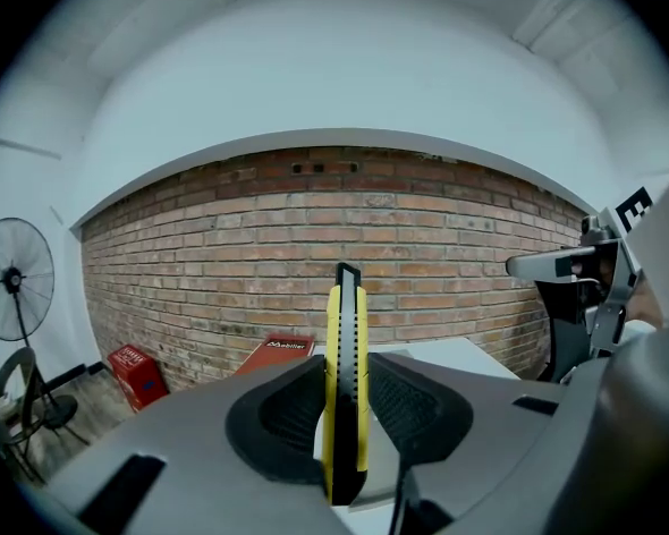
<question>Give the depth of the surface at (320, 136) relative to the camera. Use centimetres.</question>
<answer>42.8</answer>
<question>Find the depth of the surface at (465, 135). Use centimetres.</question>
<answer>36.6</answer>
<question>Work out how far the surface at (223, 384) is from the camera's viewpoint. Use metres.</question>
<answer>0.054</answer>
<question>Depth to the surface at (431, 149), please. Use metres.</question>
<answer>0.439</answer>
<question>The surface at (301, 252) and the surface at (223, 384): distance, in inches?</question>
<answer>20.2</answer>
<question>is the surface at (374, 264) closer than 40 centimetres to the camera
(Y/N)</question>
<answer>N</answer>
